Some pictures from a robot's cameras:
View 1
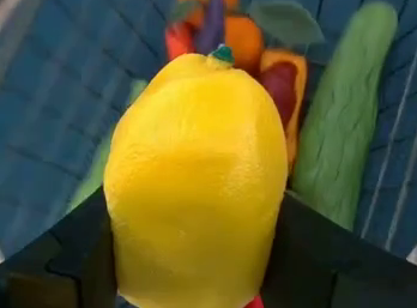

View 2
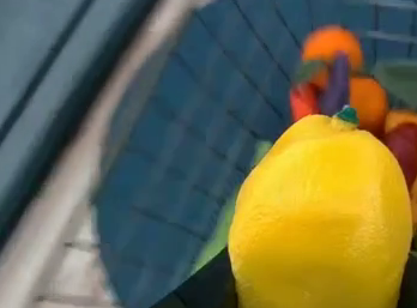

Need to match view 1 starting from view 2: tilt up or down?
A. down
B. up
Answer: A
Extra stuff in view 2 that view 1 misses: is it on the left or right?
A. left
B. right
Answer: A
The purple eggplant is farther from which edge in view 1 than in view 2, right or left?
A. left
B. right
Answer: B
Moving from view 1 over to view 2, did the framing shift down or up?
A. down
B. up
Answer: B
